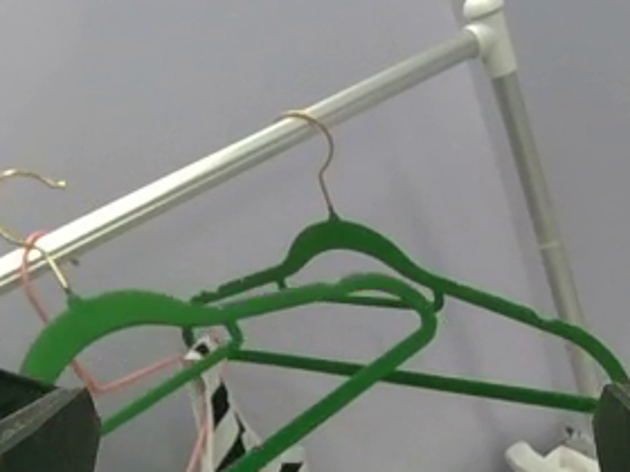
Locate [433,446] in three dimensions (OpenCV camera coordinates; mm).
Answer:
(138, 244, 1007)

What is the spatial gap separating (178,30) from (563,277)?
0.40m

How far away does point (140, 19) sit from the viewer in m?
0.77

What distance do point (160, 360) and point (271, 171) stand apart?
0.668 feet

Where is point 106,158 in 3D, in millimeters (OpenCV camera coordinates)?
(-174, -65, 765)

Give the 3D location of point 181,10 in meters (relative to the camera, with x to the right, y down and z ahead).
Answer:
(-0.113, -0.193, 0.782)

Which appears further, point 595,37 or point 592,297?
point 592,297

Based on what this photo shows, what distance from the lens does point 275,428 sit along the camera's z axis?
89.2 centimetres

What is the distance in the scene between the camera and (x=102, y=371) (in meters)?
0.79

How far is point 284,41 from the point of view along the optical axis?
836mm

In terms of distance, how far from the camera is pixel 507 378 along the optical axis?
1.05 metres

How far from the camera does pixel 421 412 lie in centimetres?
98.9

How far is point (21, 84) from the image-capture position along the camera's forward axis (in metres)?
0.72

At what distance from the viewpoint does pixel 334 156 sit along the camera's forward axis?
34.60 inches

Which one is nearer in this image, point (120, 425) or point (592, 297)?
point (120, 425)

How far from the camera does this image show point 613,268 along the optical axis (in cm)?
91.2

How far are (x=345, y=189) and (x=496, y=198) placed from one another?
0.21m

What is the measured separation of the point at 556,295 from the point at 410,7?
33.2cm

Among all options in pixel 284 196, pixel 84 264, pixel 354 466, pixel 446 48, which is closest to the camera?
pixel 446 48

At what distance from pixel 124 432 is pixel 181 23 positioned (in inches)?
14.50

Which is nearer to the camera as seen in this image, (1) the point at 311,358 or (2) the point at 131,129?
(2) the point at 131,129

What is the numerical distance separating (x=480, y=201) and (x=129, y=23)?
431mm

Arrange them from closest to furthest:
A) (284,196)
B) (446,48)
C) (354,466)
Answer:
1. (446,48)
2. (284,196)
3. (354,466)
